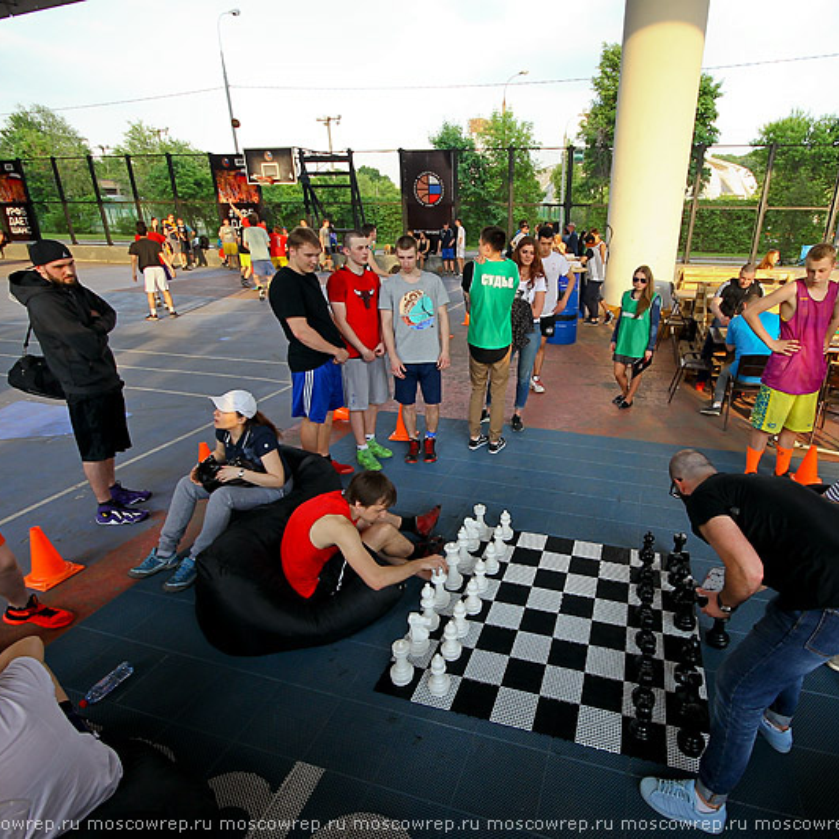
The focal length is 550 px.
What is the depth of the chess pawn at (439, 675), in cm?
266.4
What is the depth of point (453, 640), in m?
2.875
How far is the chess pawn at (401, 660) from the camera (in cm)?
275.2
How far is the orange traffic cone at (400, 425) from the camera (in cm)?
575.8
